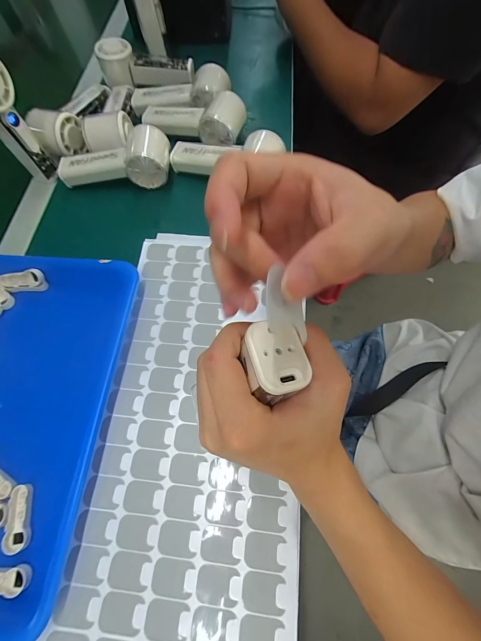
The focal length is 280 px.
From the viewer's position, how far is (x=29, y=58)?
0.91 meters

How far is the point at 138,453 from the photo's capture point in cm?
26.4

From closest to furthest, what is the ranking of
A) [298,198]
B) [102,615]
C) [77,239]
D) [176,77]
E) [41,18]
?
[298,198] → [102,615] → [77,239] → [176,77] → [41,18]

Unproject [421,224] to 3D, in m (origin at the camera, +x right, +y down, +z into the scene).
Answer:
(0.159, -0.084, 0.245)

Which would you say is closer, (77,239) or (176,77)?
(77,239)

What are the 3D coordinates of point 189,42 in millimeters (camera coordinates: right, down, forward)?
(-98, -539, 538)

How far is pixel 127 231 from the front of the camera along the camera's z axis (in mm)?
408

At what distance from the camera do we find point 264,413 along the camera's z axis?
5.57 inches

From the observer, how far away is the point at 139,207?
399 millimetres

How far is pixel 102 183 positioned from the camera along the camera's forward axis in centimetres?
39.6

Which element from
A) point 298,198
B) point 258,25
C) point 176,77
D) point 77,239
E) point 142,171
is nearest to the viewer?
point 298,198

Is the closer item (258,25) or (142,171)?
(142,171)

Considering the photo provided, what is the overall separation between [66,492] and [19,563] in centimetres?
5.9

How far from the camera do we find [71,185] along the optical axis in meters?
0.40

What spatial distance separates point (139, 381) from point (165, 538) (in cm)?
14.0

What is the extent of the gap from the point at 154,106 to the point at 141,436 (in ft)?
1.57

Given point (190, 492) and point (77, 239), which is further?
point (77, 239)

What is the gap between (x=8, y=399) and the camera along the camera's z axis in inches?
11.67

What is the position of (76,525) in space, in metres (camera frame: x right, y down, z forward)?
(-0.143, 0.180, 0.243)

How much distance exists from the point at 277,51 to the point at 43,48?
999mm

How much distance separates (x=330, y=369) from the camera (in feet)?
0.50

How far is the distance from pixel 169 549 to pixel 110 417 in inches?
4.97

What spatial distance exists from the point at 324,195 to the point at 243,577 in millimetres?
286
